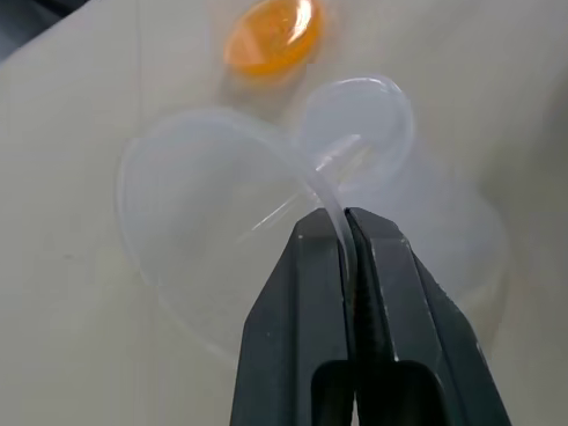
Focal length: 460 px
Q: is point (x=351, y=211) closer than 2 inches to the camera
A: no
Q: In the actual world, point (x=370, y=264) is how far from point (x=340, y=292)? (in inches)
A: 0.3
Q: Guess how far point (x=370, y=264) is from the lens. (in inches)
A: 2.8
